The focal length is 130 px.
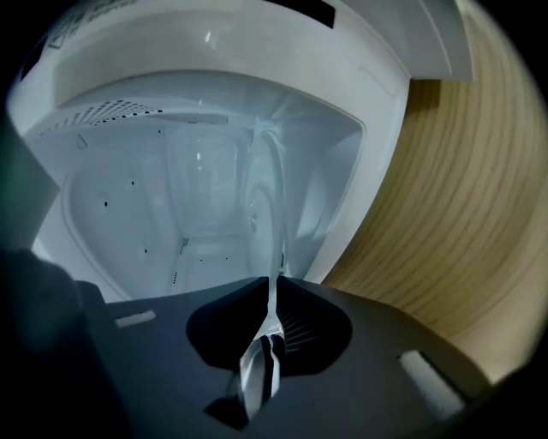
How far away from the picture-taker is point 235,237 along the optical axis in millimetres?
346

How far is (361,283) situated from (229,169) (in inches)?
10.86

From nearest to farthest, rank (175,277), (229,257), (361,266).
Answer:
1. (361,266)
2. (175,277)
3. (229,257)

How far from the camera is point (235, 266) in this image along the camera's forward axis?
0.961 ft

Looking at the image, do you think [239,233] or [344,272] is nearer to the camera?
[344,272]

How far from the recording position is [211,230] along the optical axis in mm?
322

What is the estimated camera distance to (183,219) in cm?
27.8

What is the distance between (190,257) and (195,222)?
3.44 inches

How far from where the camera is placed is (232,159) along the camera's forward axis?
239mm

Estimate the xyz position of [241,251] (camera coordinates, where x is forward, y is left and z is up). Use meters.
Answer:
(0.324, 0.085, -0.089)

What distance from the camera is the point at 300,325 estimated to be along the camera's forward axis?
7.4 centimetres

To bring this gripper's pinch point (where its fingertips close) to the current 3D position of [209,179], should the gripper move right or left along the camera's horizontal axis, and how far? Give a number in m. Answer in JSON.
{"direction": "left", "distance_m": 0.130}

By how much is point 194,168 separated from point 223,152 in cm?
6.7

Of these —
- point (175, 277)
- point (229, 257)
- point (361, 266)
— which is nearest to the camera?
point (361, 266)

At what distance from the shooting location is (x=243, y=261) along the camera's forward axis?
30.3cm

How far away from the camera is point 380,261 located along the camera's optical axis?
75 millimetres

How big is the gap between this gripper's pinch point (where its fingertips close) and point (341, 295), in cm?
6.2

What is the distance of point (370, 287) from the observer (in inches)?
3.17

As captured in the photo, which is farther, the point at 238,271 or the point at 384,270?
the point at 238,271

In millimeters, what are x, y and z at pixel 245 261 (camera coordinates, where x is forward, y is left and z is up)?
(302, 72, -108)

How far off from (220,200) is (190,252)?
15.3 centimetres

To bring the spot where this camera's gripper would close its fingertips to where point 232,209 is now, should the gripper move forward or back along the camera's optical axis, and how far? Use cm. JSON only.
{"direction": "forward", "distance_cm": 20.0}

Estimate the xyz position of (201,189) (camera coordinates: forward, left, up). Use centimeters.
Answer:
(25.5, 15.8, 6.1)

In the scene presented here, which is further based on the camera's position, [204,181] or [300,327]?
[204,181]

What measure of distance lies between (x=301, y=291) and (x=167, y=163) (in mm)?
296

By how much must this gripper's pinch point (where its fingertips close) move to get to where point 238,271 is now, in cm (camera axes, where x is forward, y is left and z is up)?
(17.6, 7.7, -7.2)

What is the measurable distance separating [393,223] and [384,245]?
1.7 centimetres
